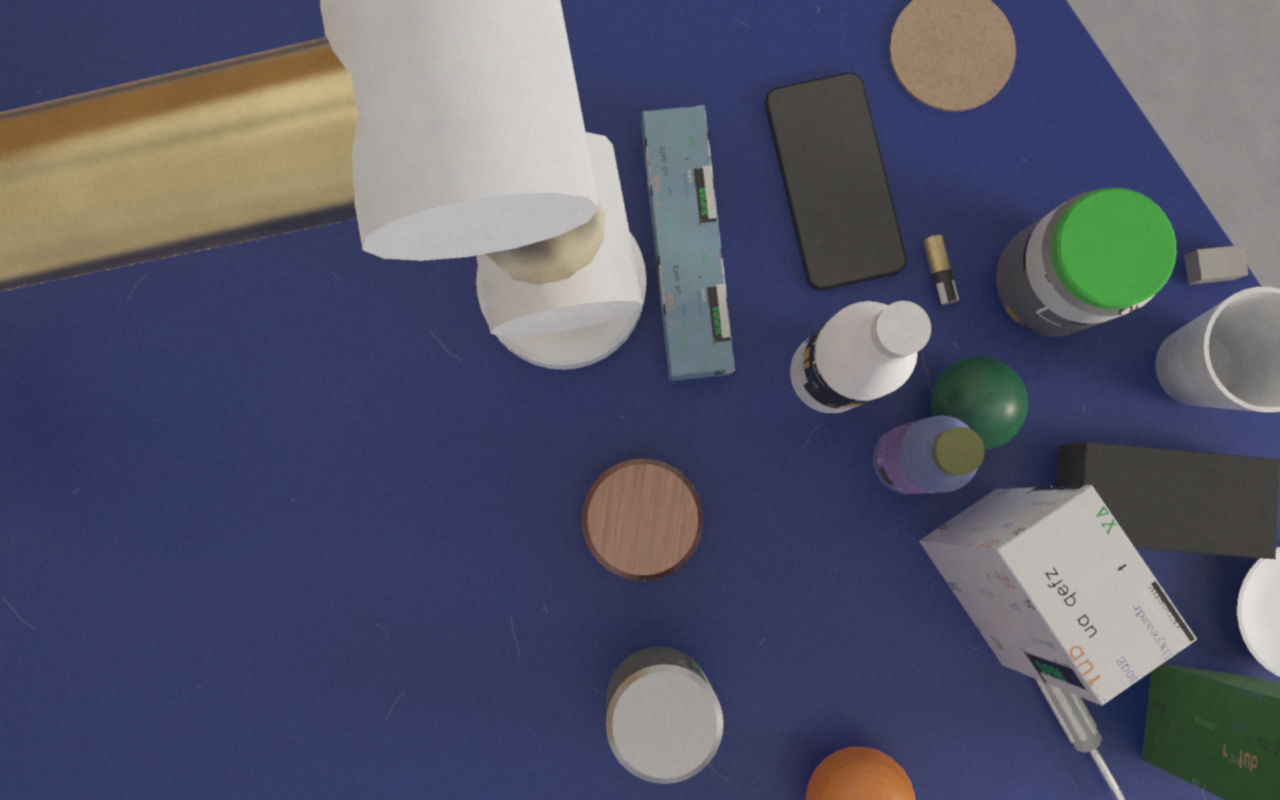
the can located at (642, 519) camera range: 87.8 cm.
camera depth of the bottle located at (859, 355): 74.9 cm.
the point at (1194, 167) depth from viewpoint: 139.9 cm.
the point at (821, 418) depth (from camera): 92.2 cm.
